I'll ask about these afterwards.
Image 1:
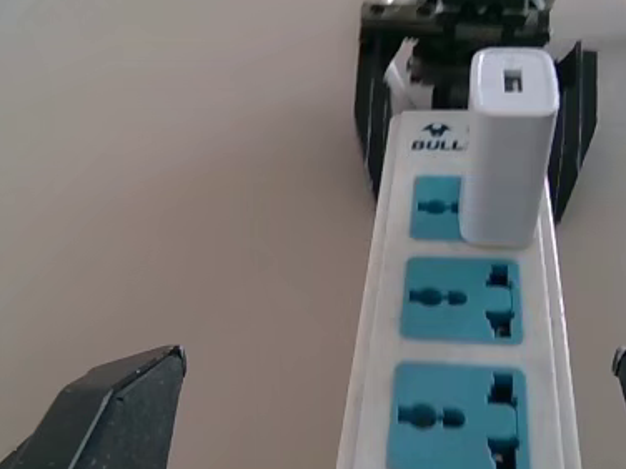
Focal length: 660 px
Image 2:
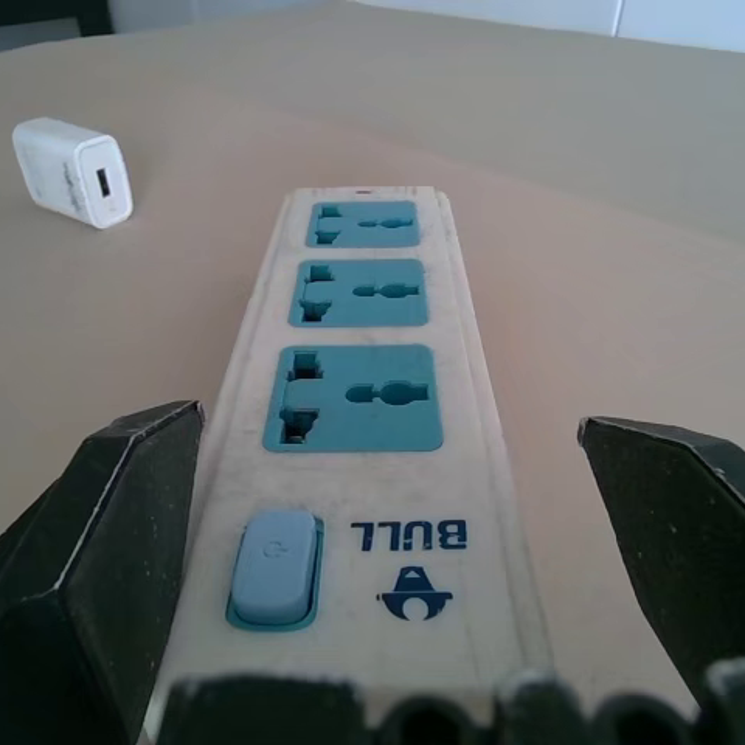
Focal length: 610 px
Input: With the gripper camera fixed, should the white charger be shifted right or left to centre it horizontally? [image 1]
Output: left
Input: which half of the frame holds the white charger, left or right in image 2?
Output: left
